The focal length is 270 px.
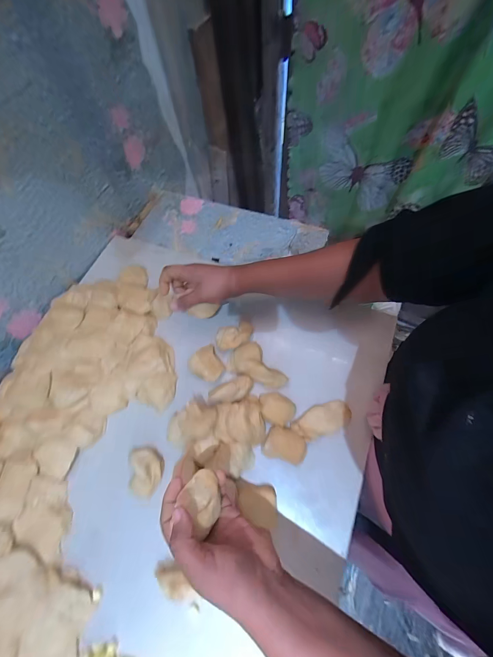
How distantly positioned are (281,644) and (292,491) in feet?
0.569

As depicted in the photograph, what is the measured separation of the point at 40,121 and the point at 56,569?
622 mm

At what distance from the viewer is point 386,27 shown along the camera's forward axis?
1.625ft

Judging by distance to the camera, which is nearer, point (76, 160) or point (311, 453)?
point (311, 453)

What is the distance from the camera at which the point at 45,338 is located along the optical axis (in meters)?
0.459

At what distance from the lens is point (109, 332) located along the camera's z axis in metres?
0.467

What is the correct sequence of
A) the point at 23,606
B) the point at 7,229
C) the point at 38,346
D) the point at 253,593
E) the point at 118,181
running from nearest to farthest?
the point at 253,593, the point at 23,606, the point at 7,229, the point at 38,346, the point at 118,181

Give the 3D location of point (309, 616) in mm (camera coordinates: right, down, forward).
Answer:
(53, 243, 226)

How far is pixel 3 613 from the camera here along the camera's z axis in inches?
12.40

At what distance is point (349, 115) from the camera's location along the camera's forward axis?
645mm

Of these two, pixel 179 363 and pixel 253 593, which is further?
pixel 179 363

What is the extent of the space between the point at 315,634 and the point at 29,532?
1.233 ft

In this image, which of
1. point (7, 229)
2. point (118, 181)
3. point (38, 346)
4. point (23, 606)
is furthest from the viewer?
point (118, 181)

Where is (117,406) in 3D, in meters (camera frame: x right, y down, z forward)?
(-0.208, 0.125, 0.432)

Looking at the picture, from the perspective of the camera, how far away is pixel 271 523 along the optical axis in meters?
0.349

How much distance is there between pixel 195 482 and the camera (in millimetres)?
292

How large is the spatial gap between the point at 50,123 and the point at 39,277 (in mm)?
242

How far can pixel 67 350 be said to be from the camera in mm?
449

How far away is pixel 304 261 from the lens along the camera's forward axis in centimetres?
39.5

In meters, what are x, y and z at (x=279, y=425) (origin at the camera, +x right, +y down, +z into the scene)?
(0.048, 0.140, 0.388)

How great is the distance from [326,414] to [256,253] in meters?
0.339

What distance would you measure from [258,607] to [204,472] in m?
0.119

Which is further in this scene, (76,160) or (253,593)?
(76,160)
